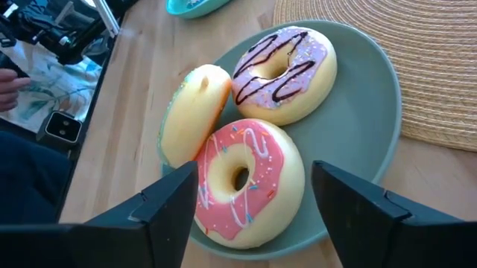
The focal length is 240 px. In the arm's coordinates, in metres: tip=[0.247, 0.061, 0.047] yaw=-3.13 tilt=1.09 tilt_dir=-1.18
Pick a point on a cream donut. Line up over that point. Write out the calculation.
Cream donut: at (199, 99)
Spot straight below the gripper: (290, 195)
Offset right in the picture ≈ -0.038 m
Offset up in the picture ≈ 0.061 m
Picture right, in the arm's axes = (cos(yaw), sin(yaw)) = (cos(-3.13), sin(-3.13)) = (-1.000, -0.012)
Picture up, in the arm's axes = (-sin(yaw), cos(yaw)) = (0.012, -1.000)
Move = offset right · picture right + offset up · picture up = -0.038 · (-1.000, -0.012) + 0.061 · (0.012, -1.000) = (0.039, -0.061) m
Target = tip + move = (0.247, 0.061) + (0.039, -0.061) = (0.286, 0.000) m
Distance to move = √(0.039² + (-0.061)²) = 0.072 m
Lined up already (within 0.02 m)? 0.072 ≥ 0.02, so no
